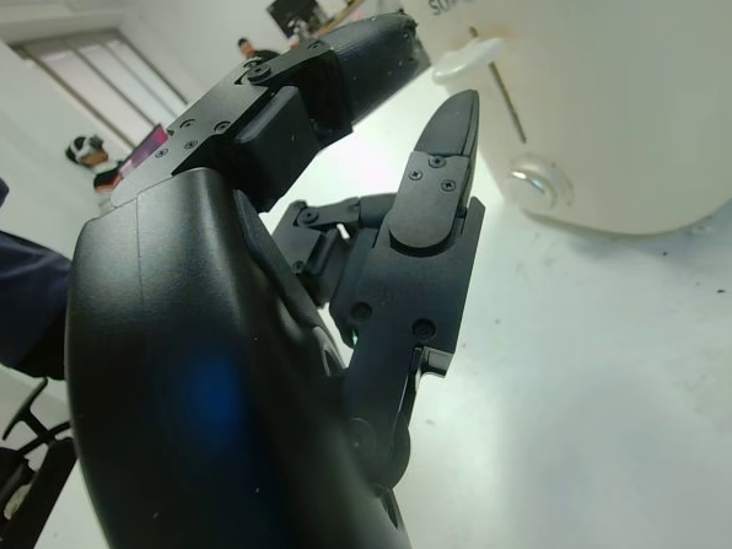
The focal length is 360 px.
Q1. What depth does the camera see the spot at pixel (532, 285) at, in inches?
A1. About 7.1 in from the camera.

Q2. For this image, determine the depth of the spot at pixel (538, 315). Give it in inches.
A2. Roughly 6.7 in from the viewpoint.

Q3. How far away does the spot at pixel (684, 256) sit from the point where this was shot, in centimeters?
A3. Looks like 14.8 cm.

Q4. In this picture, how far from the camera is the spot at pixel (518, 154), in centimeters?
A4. Somewhere near 16.4 cm.

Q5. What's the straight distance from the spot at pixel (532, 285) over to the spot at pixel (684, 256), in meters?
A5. 0.057 m or so.

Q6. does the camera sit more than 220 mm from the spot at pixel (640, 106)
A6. no

